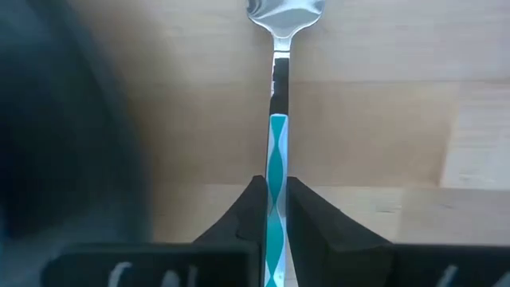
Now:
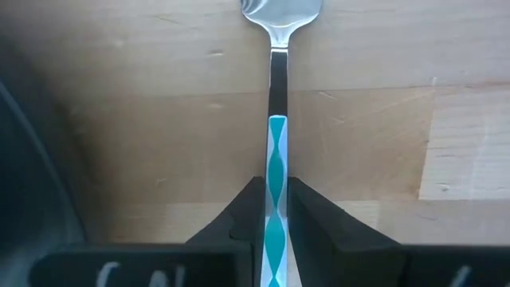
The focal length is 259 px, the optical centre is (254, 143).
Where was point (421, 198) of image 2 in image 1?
[443, 186]
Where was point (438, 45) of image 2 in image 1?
[461, 43]
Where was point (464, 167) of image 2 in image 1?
[484, 157]
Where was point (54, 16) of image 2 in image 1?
[119, 11]
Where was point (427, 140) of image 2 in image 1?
[449, 131]
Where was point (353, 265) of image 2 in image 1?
on the gripper
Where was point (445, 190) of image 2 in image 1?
[466, 179]
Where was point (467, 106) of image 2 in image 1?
[487, 100]
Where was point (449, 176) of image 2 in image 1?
[469, 166]
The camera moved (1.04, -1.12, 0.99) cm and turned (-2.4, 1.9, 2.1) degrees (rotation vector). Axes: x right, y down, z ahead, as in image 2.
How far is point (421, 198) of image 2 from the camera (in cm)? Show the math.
Same point in image 1: (443, 186)
Lens distortion: small
With the camera's turn undone = (443, 186) rotated by (2.4, -1.9, -2.1) degrees = (430, 167)
Parallax in y = 167 − 198 = -31 px
Pixels from centre = 167 − 143 = 24 px
Depth = (focal length × move down − pixels from centre × move ahead) / parallax = (259 × (-1.12) − 24 × 0.99) / (-31) = (-290.08 − 23.76) / (-31) = -313.84 / (-31) = 10.1 cm
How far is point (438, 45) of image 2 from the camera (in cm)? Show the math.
Same point in image 1: (461, 43)
Lens distortion: small
With the camera's turn undone = (461, 43) rotated by (2.4, -1.9, -2.1) degrees = (447, 26)
Parallax in y = 26 − 45 = -19 px
Pixels from centre = 26 − 143 = -117 px
Depth = (focal length × move down − pixels from centre × move ahead) / parallax = (259 × (-1.12) − (-117) × 0.99) / (-19) = (-290.08 − (-115.83)) / (-19) = -174.25 / (-19) = 9.2 cm
